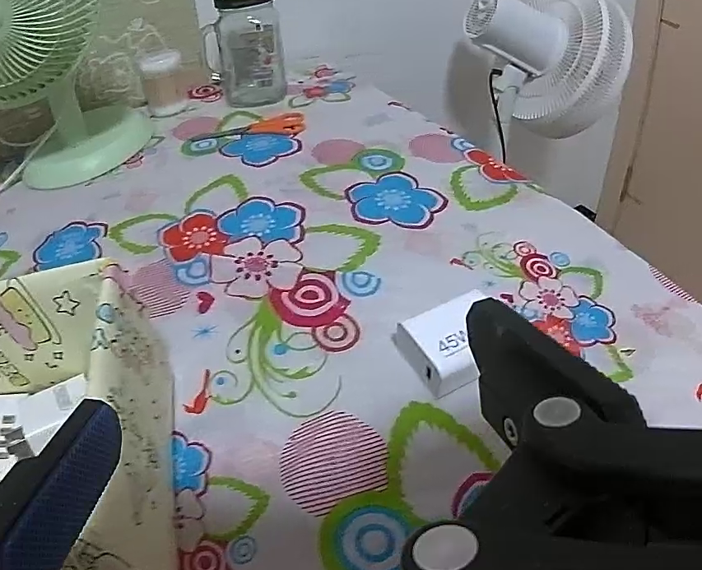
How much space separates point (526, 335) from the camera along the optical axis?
0.090 metres

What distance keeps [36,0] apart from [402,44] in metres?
0.609

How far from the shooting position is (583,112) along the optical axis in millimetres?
692

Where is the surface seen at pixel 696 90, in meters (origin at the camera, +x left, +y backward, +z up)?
(-0.830, -0.931, 0.447)

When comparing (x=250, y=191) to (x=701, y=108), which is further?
(x=701, y=108)

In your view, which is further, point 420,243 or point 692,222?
point 692,222

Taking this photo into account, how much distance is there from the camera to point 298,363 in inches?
11.75

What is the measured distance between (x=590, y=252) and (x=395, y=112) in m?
0.285

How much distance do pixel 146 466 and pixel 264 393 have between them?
96mm

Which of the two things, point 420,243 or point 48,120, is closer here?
point 420,243

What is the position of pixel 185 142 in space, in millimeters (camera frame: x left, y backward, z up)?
(182, -522, 156)

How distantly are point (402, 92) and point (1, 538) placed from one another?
887mm

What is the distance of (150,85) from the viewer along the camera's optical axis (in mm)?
559

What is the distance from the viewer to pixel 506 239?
0.371 m

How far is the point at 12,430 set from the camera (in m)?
0.231

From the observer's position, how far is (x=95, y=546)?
0.128 meters

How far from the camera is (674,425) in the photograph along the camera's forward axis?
0.243 metres
